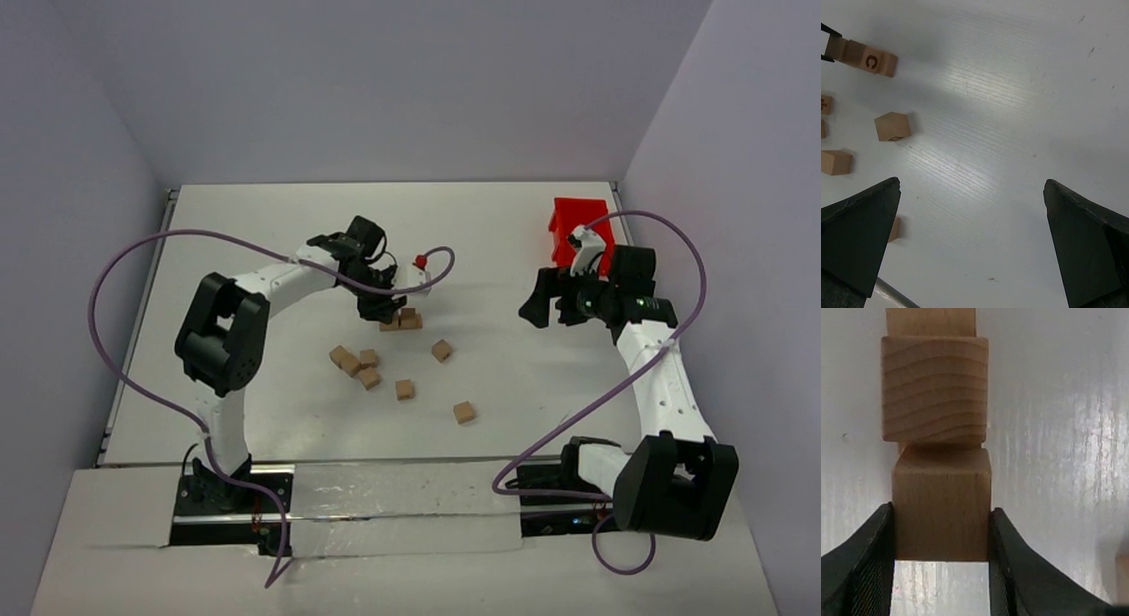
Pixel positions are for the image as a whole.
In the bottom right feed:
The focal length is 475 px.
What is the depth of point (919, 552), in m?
0.10
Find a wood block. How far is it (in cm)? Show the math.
Position in the image: (941, 499)
Edges: (892, 503), (990, 503)
Apparent size = 990 − 892 = 98 px
Physical size ≈ 2.9 cm
Distance from the camera = focal length × physical size / apparent size = 475 × 2.9 / 98 = 14.1 cm
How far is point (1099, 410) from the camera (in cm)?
17.8
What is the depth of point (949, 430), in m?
0.14
